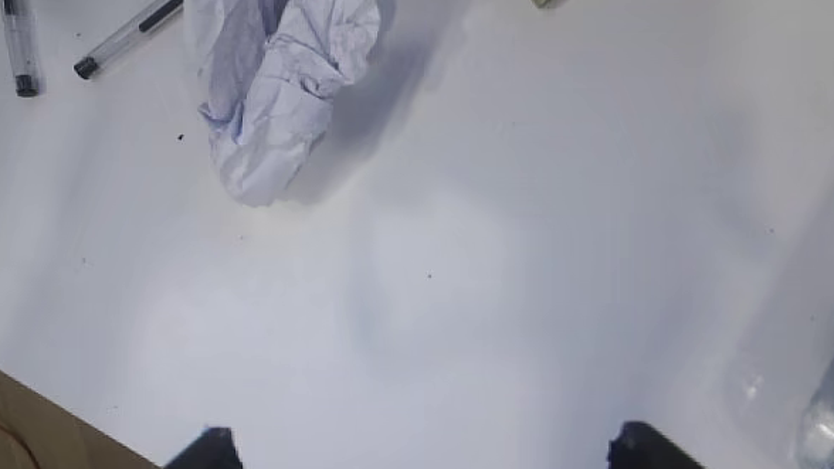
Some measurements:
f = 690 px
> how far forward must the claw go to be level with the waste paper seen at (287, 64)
roughly 7 inches
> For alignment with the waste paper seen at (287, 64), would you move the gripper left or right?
left
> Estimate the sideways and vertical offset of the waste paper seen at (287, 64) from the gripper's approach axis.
2 inches left, 2 inches up
